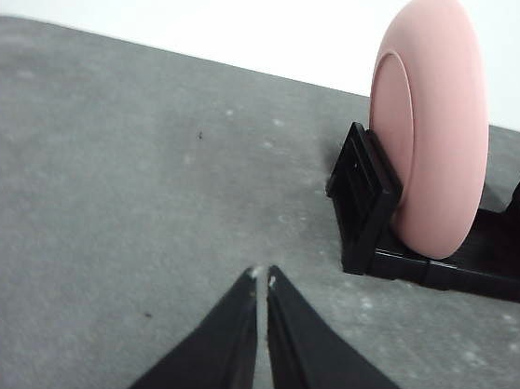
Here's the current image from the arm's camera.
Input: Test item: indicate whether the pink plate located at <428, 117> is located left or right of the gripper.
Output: Right for the pink plate located at <428, 117>.
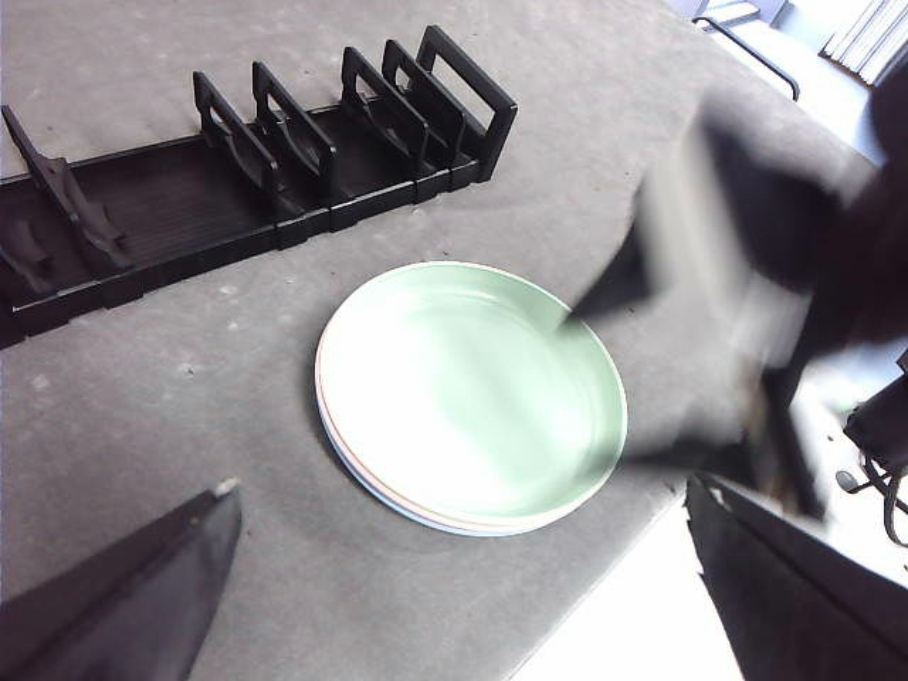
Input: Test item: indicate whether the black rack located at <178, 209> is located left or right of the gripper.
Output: Left for the black rack located at <178, 209>.
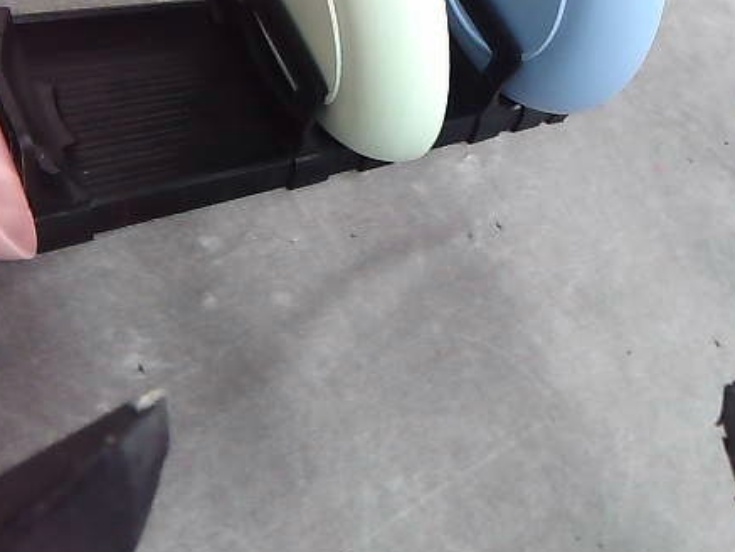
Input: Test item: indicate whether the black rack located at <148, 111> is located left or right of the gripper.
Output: Left for the black rack located at <148, 111>.
